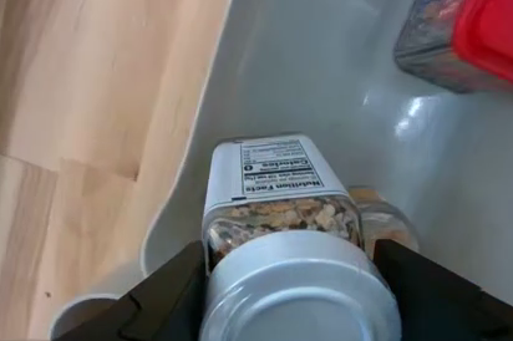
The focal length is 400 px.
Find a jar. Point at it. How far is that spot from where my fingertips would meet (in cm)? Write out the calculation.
Where the fingertips would meet: pixel (289, 258), depth ≈ 11.0 cm
Jar: pixel (300, 335), depth ≈ 8.3 cm
Ahead = object depth - fingertip depth = 8.3 - 11.0 = -2.7 cm
Right of the fingertips ≈ 0.0 cm
Down from the fingertips ≈ 1.1 cm
Total distance = √(ahead² + right² + down²) = √((-2.7)² + 0.0² + 1.1²) = 2.9 cm
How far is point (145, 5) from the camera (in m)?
0.201
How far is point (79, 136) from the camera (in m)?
0.218
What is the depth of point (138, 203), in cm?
22.4
